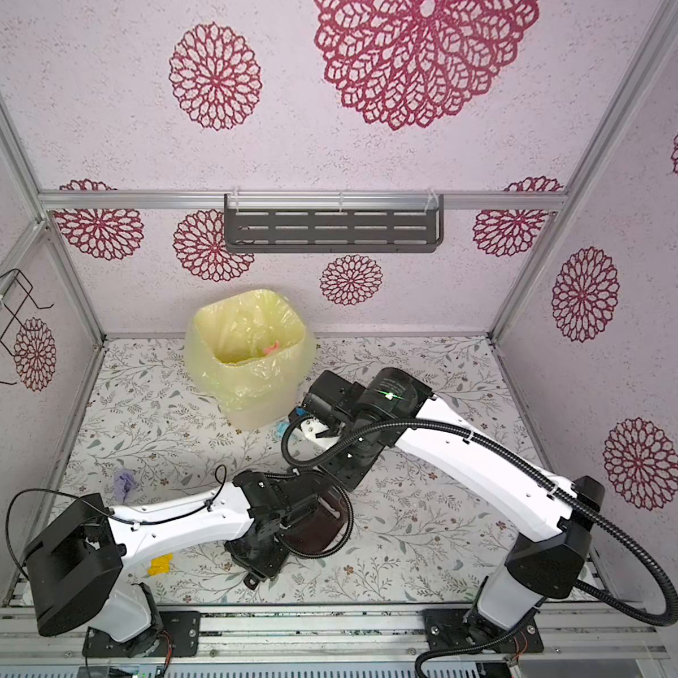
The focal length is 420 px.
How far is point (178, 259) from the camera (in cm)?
107.8
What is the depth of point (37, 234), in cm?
91.8
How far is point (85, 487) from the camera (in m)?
0.941
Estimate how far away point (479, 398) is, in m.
1.102
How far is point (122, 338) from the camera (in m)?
1.247
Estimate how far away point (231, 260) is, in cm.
109.2
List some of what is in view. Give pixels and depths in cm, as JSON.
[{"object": "purple paper scrap", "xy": [125, 482], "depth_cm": 92.9}, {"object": "aluminium base rail", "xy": [578, 632], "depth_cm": 77.5}]
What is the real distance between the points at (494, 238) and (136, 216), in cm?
87.3
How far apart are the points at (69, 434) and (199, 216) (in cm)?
63.3
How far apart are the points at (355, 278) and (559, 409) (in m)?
0.601
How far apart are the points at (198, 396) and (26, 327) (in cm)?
41.8
